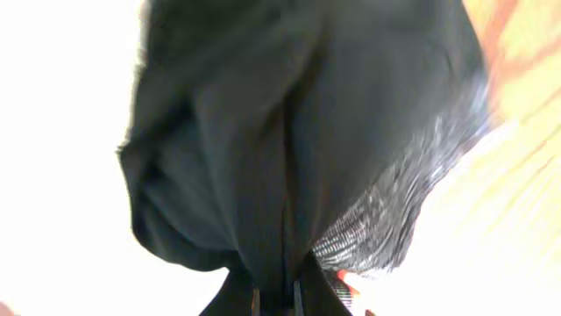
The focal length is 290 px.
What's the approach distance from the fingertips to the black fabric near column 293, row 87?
Around 13.1 cm.
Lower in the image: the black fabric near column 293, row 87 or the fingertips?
The fingertips.
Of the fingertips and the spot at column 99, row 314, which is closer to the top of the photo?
The fingertips.
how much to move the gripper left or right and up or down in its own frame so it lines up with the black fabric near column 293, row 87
Right: 1.0 cm, then up: 3.2 cm.
